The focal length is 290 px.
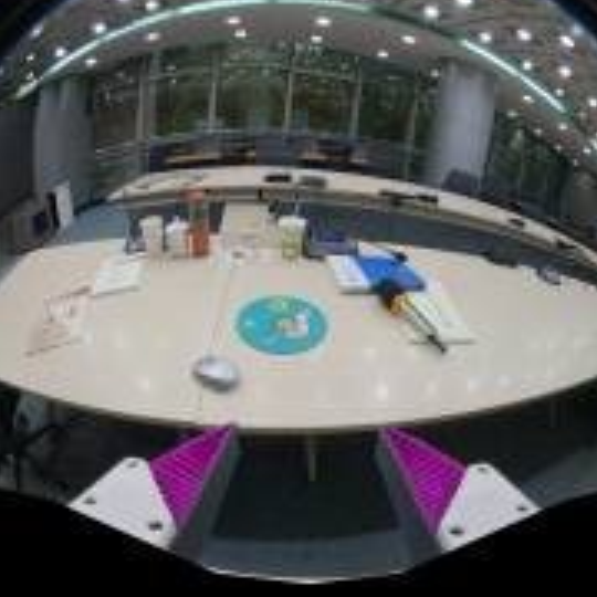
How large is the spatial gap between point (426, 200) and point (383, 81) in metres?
4.12

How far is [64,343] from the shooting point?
56.7 cm

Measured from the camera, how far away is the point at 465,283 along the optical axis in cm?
99.0

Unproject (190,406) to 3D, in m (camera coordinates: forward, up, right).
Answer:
(0.488, -0.197, -0.203)

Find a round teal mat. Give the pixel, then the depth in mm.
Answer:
(283,323), 704 mm

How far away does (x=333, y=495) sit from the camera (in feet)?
3.38

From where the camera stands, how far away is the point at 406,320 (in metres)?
0.74

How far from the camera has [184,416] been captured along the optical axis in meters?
0.47

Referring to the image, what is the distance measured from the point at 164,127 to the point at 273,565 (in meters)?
5.97

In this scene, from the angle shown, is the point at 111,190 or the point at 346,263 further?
the point at 111,190

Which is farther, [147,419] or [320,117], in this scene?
[320,117]

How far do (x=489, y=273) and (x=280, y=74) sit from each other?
503.7 centimetres

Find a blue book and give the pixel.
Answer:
[386, 273]

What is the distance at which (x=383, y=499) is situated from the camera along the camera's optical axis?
101.0cm

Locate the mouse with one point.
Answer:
(217,369)

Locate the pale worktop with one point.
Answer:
(137,366)

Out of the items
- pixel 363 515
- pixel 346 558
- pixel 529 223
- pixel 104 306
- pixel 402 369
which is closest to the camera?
pixel 402 369

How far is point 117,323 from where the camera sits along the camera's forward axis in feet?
2.15

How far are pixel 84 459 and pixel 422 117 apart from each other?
22.427 feet

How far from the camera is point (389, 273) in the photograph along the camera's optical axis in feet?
3.00

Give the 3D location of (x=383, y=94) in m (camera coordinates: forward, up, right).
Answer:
(4.392, 4.008, 1.570)
